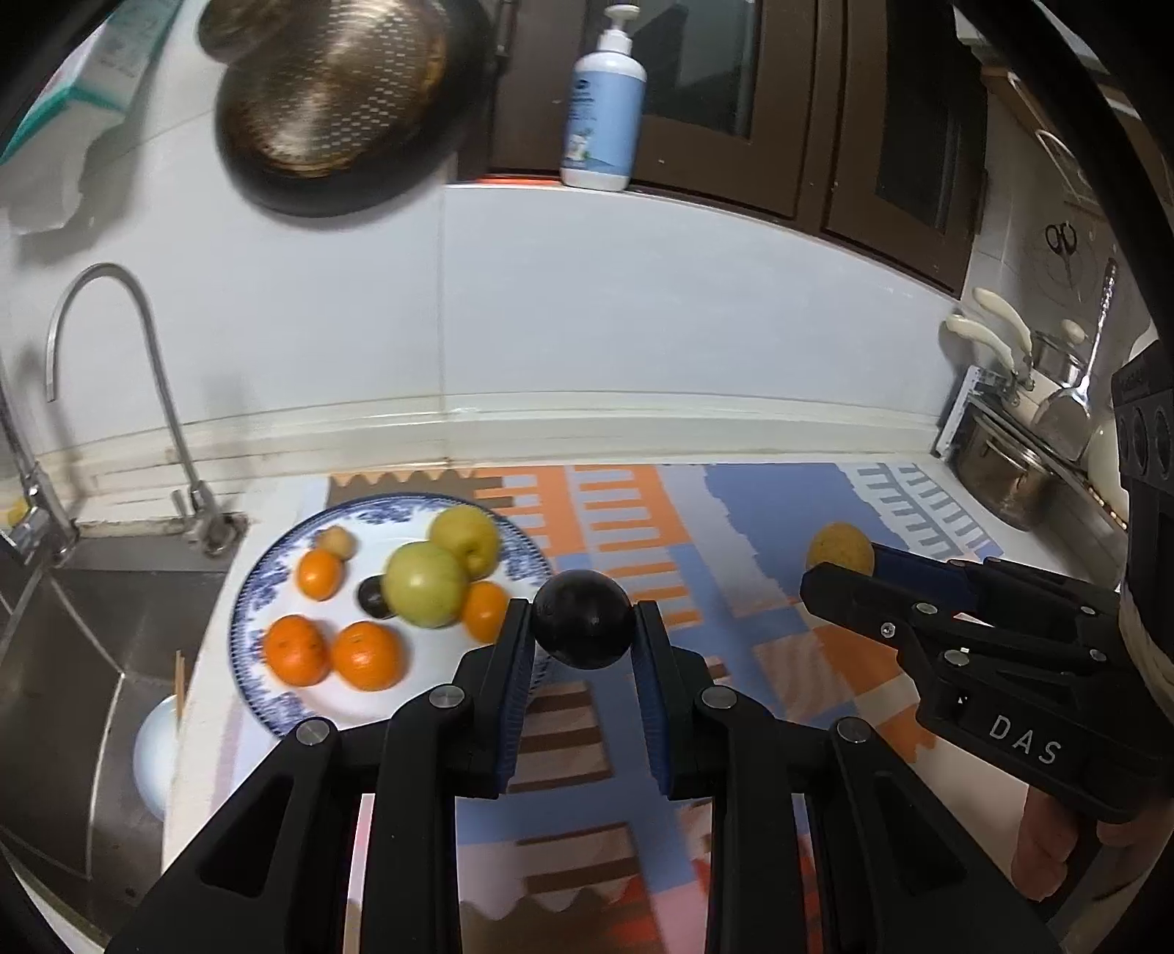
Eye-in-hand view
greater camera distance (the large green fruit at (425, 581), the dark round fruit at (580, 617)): The large green fruit.
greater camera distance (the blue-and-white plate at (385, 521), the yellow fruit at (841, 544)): The blue-and-white plate.
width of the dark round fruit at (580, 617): 1.1 in.
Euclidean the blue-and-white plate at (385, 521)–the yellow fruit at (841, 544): 11.9 in.
